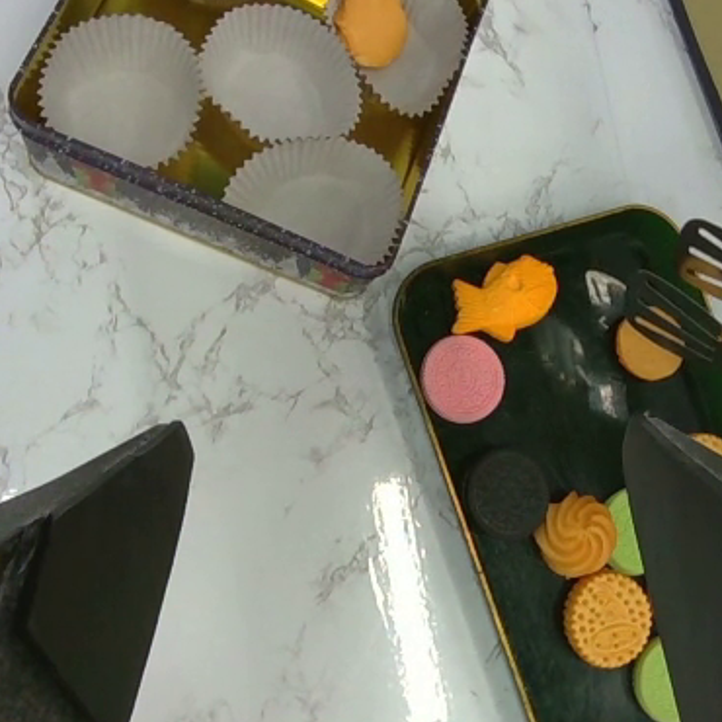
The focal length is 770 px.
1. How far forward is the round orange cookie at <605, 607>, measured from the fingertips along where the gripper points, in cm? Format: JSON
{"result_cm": 6.0}
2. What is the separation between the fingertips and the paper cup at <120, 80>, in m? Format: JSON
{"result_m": 0.268}
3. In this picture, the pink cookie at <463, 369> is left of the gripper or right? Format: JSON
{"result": "right"}
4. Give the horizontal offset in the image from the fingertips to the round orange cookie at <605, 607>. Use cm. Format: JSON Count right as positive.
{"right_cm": 10.0}
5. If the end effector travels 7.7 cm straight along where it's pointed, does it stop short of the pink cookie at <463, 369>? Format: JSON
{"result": true}
